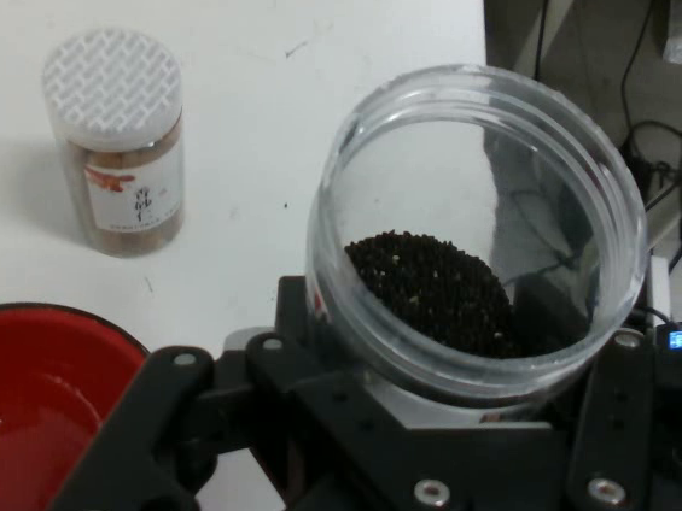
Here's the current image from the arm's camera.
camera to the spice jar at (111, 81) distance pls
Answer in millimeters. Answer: 346mm
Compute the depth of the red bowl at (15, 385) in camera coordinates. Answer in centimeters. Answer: 36.0cm
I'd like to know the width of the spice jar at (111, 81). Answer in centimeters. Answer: 5.9cm
